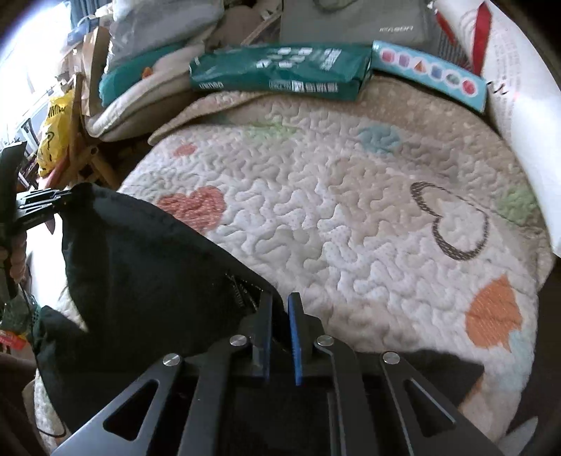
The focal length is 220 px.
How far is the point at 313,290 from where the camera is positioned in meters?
0.167

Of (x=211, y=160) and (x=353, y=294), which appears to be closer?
(x=353, y=294)

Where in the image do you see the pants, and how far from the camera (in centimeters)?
[147, 266], 17.7 centimeters

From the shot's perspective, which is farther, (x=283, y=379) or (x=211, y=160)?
(x=211, y=160)

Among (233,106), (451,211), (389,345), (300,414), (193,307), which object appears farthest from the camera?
(233,106)

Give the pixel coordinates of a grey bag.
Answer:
(354, 21)

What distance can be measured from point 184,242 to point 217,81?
30.2cm

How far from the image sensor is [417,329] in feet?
0.452

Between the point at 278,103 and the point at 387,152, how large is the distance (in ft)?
0.604

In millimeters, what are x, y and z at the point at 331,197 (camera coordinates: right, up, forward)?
(57, 46, 218)

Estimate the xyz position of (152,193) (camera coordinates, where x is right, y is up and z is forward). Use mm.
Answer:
(-169, 65, 253)

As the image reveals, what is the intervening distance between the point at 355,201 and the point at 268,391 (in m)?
0.192

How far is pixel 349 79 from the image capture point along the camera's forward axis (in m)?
0.207

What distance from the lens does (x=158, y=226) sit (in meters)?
0.193

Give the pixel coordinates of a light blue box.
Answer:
(427, 77)

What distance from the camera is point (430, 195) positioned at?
0.203 metres

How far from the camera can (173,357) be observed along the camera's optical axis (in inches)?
2.56

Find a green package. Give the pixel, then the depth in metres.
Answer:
(280, 70), 0.240 metres

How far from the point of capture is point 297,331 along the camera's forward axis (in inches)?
3.34

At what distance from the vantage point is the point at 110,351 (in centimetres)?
13.2

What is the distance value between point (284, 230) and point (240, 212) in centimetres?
5.2
